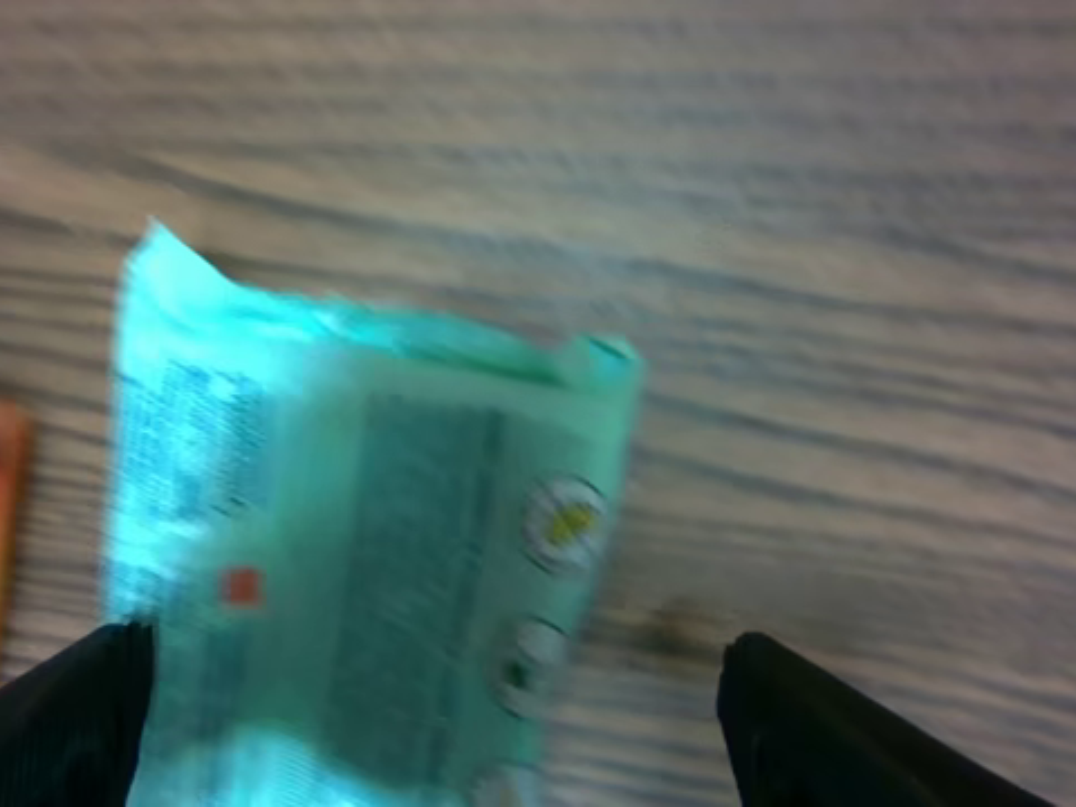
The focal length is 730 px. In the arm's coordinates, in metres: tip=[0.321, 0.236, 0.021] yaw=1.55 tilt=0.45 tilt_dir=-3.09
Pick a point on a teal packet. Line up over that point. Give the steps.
Teal packet: at (368, 559)
Where the gripper would land: (440, 653)
Offset right in the image ≈ -0.010 m
Offset up in the image ≈ 0.013 m
Image right, in the arm's axes = (cos(yaw), sin(yaw)) = (cos(1.55), sin(1.55)) = (0.021, 1.000)
Image up, in the arm's axes = (-sin(yaw), cos(yaw)) = (-1.000, 0.021)
Move = offset right × image right + offset up × image up = -0.010 × (0.021, 1.000) + 0.013 × (-1.000, 0.021) = (-0.013, -0.010) m
New position = tip + move = (0.321, 0.236) + (-0.013, -0.010) = (0.308, 0.226) m
Length of the move = √((-0.013)² + (-0.010)²) = 0.016 m
Lined up before the move (within 0.02 m)? 0.016 < 0.02, so yes
